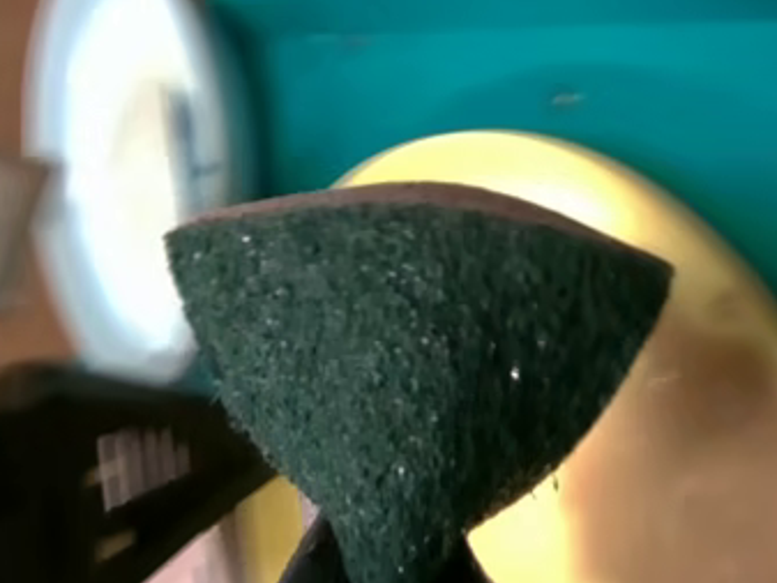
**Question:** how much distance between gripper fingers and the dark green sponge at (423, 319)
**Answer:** 1.4 inches

